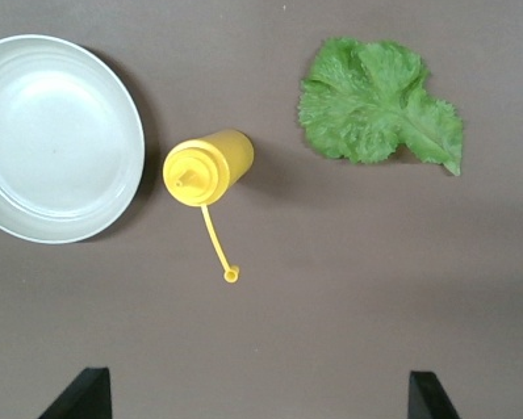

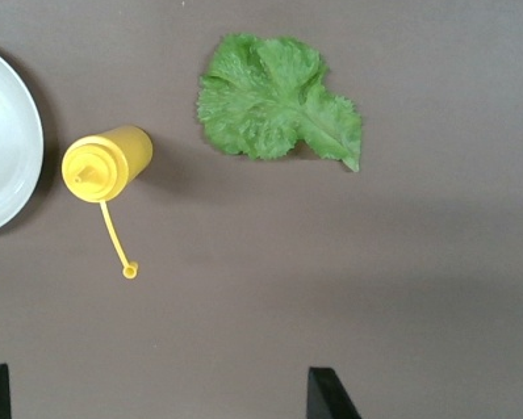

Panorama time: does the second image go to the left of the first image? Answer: no
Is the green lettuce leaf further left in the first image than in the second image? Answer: no
